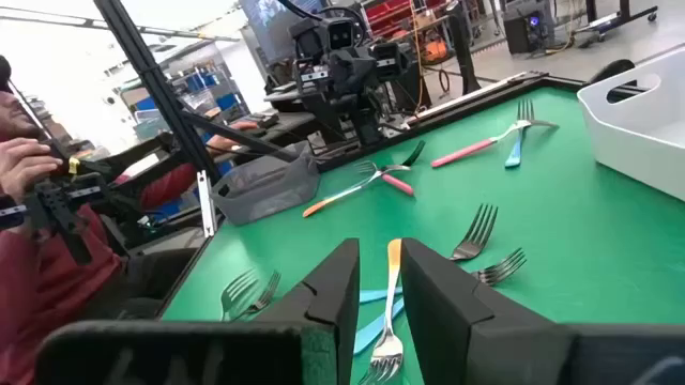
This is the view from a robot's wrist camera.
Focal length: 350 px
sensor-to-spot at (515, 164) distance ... 46 centimeters
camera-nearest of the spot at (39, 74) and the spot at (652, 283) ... the spot at (652, 283)
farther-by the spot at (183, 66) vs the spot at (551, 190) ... 290 centimeters
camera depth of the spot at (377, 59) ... 59 centimeters
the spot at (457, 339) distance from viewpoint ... 7 centimeters
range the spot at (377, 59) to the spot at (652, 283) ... 49 centimeters
